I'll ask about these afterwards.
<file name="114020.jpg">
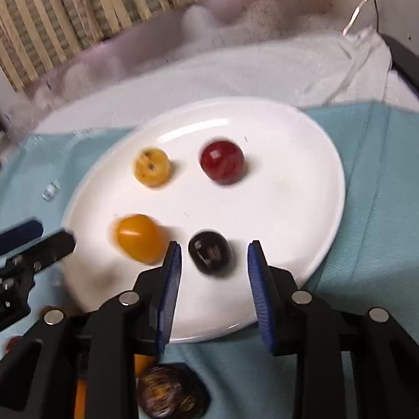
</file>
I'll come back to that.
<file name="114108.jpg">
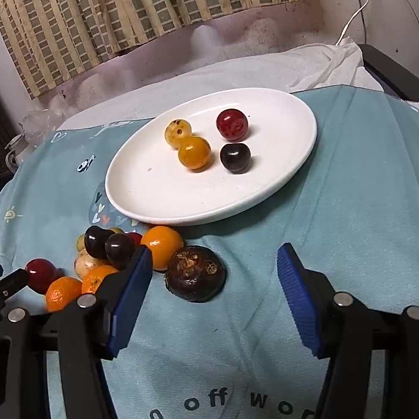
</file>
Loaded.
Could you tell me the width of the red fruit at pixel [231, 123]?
Roughly 4.1 cm.
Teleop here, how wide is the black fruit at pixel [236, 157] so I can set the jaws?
Roughly 3.2 cm.
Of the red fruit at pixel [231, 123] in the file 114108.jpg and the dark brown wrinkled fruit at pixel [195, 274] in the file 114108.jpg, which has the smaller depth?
The dark brown wrinkled fruit.
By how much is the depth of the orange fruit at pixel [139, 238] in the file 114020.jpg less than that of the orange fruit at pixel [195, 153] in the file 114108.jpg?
10.5 cm.
